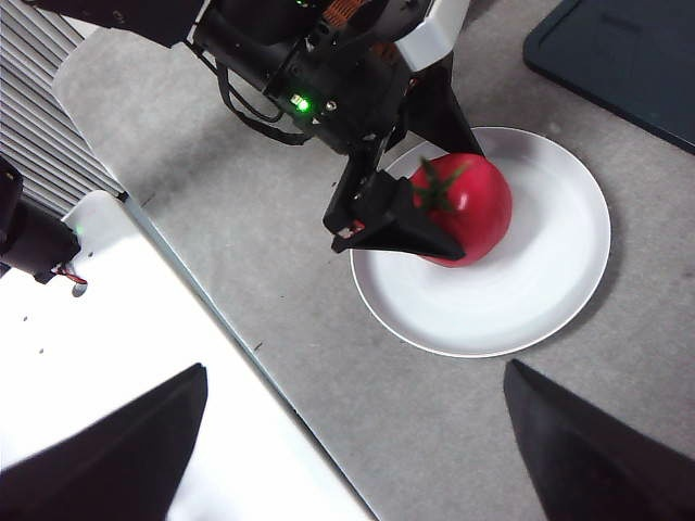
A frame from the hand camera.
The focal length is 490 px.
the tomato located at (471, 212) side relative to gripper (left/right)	right
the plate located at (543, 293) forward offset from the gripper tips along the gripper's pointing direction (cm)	20
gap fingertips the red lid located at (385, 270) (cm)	no red lid in view
